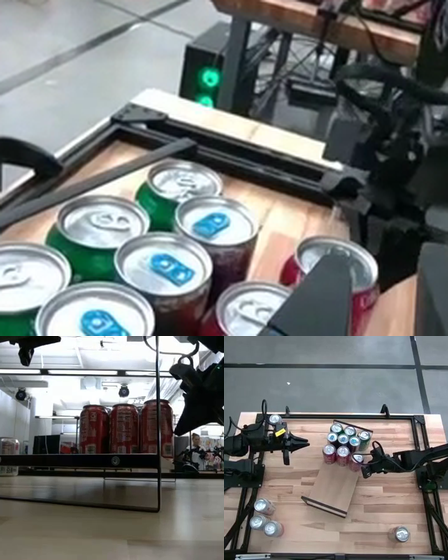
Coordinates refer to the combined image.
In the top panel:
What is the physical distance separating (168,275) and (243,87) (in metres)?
1.962

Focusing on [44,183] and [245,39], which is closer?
[44,183]

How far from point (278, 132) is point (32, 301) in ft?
2.088

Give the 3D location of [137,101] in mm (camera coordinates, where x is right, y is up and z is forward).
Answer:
(-127, 101, 888)

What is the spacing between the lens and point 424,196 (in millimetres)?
392

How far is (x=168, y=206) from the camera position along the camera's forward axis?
384 millimetres

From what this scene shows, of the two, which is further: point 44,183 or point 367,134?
point 44,183

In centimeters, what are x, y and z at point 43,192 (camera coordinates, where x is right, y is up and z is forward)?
(-19.4, -2.7, 64.7)

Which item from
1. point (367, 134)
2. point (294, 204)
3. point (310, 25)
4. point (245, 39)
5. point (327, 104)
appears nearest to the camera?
point (367, 134)

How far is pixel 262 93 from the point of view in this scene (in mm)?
2621

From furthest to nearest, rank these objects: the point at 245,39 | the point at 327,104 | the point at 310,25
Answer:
the point at 327,104 > the point at 245,39 > the point at 310,25

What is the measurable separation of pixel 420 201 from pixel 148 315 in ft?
0.704

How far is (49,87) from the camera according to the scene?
9.643ft

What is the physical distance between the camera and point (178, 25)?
161.01 inches

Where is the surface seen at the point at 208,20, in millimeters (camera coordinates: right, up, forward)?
(-103, 1097, 4317)

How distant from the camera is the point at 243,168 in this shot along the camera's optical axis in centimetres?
75.9

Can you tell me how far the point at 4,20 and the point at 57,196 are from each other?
11.780 ft

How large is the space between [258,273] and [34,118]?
224.8cm

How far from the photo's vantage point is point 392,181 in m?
0.402

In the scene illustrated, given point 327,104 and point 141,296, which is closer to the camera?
point 141,296

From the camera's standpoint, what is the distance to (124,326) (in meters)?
0.271

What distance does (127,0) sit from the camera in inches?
171.57

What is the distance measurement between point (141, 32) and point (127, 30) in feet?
0.292
